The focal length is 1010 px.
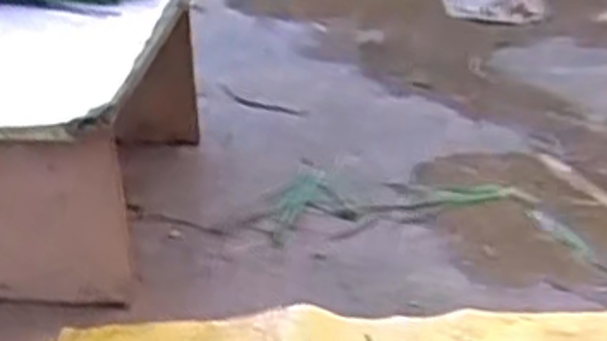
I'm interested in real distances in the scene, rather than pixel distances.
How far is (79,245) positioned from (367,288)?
1.264 feet

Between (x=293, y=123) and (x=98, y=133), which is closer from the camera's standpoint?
(x=98, y=133)

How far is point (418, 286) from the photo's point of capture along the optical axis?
4.552 feet

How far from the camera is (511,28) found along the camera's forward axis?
2.58 meters

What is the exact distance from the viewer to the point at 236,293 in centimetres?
134.6

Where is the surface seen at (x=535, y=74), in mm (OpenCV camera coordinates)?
(509, -210, 2247)

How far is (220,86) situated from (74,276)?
824 millimetres

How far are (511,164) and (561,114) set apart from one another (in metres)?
0.30

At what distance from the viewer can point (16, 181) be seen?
3.986ft

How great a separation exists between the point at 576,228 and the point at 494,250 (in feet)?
0.51

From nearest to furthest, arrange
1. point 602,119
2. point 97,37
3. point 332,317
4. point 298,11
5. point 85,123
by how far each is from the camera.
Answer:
point 85,123, point 332,317, point 97,37, point 602,119, point 298,11

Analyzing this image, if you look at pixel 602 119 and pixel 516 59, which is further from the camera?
pixel 516 59

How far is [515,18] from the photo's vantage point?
105.52 inches

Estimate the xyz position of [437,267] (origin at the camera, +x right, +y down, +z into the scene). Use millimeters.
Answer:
(188, 136, 1432)

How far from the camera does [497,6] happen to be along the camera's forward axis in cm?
263.7

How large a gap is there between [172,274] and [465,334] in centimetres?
42.0

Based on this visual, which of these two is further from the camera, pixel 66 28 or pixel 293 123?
pixel 293 123

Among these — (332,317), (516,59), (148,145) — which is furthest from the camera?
(516,59)

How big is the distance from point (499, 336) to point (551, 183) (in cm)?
48.5

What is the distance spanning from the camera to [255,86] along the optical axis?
2.06m

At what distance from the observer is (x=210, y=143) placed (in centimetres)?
181.4

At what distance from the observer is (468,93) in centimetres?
204.2

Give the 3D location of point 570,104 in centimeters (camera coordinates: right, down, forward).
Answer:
(55.2, -13.7, 212.4)
